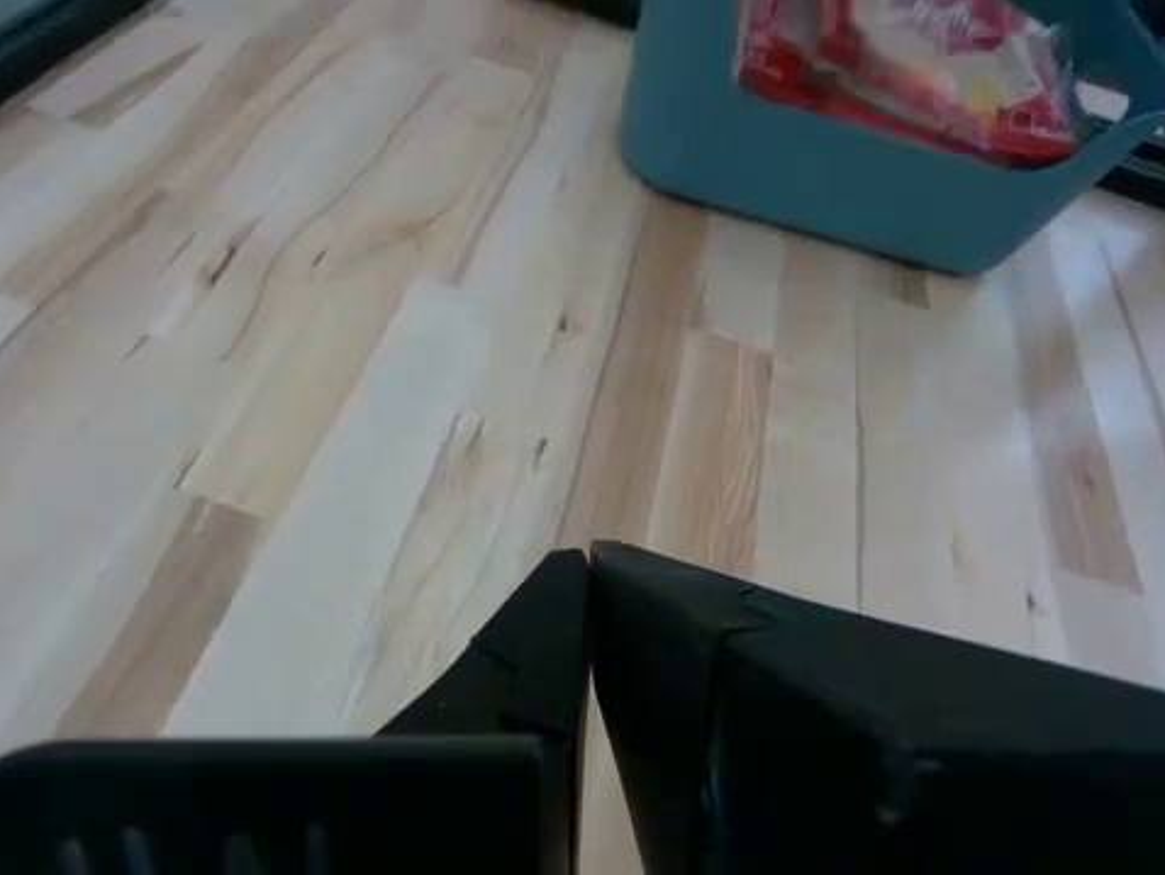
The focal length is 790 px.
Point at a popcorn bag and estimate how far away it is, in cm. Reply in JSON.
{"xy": [934, 69], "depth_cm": 37.8}
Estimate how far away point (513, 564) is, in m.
0.290
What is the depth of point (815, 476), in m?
0.345
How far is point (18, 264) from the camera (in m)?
0.329
